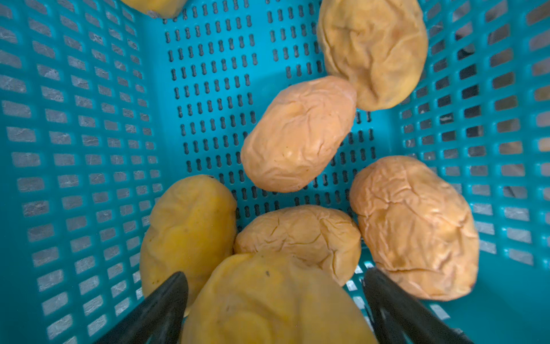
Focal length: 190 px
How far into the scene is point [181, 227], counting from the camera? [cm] Point [181, 227] is at a depth of 11.4cm.
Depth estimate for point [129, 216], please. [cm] Point [129, 216] has a depth from the camera of 13.0cm.
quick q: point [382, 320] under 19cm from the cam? Yes
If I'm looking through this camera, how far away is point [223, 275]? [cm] The distance between the lens and point [223, 275] is 8.4cm.
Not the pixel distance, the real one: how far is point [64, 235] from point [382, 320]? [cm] A straight line from point [64, 235] to point [382, 320] would be 15.8cm long.
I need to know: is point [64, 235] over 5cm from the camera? Yes
